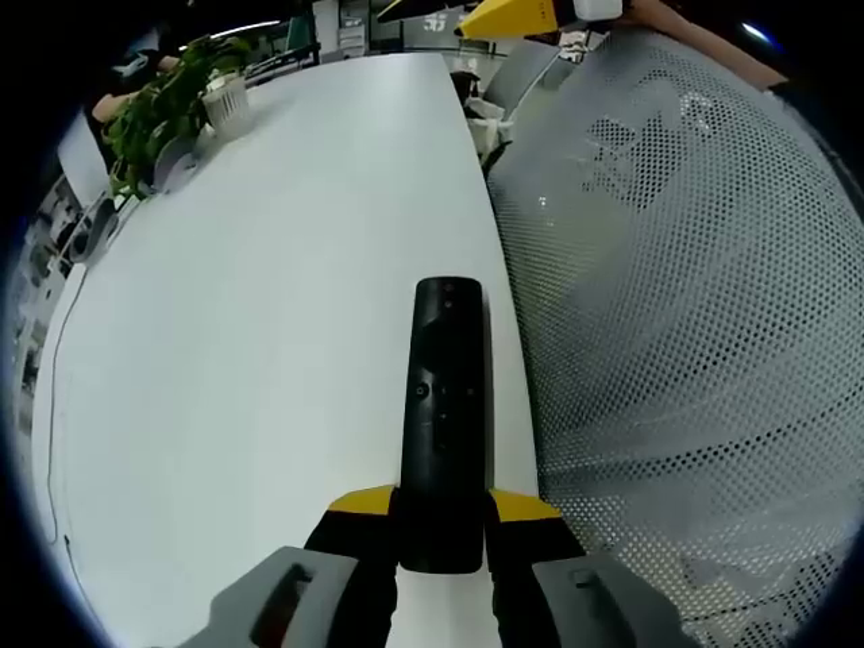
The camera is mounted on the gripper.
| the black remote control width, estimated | 3.6 cm. |
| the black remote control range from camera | 10.9 cm. |
